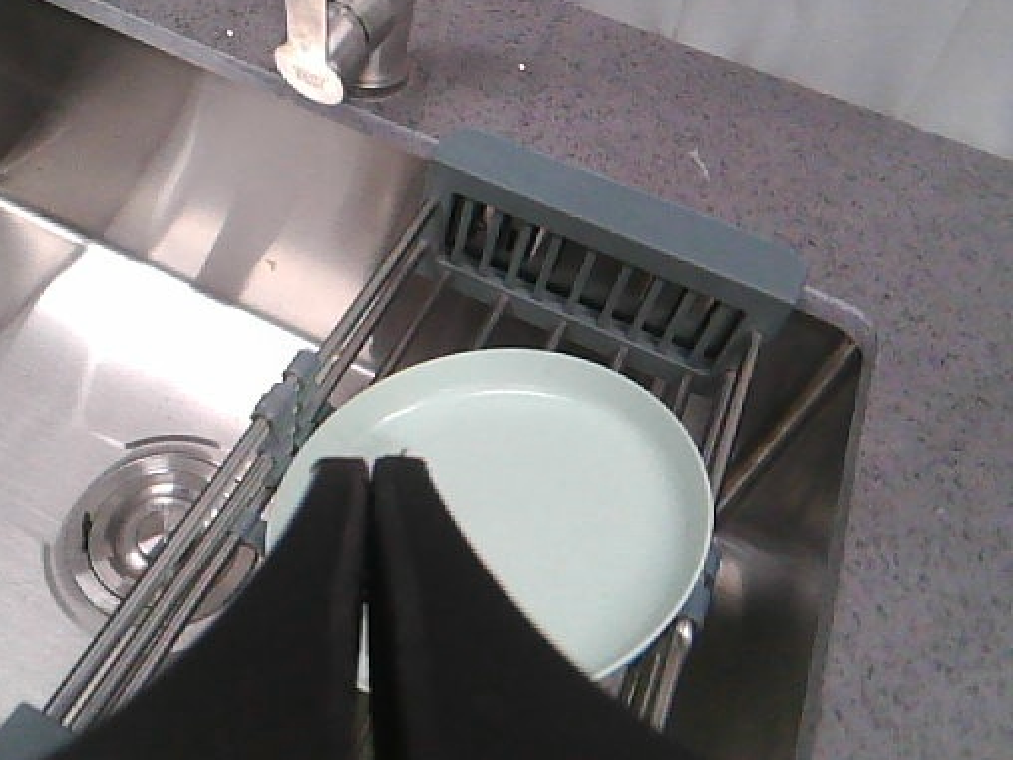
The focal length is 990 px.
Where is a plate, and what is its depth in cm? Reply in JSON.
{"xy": [567, 473], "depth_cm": 43.1}
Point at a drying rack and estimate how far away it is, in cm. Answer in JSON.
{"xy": [523, 252], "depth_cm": 52.3}
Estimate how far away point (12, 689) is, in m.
0.515
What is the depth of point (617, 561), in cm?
39.2
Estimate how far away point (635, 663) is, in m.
0.363
